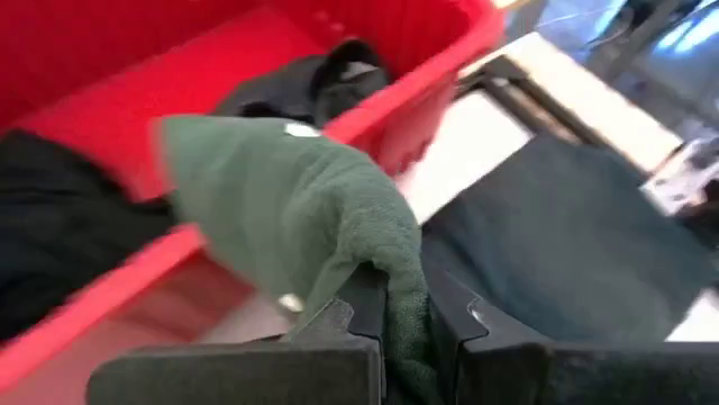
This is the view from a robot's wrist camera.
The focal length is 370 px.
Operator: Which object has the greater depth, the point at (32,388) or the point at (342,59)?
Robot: the point at (342,59)
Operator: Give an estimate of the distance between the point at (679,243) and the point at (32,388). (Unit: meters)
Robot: about 0.589 m
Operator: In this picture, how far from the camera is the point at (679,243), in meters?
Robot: about 0.415 m
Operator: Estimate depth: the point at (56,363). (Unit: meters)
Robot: about 0.196 m
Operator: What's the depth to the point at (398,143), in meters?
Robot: about 0.368 m
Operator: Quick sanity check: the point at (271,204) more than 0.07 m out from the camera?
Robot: yep
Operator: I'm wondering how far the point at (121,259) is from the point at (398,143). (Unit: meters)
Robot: about 0.286 m
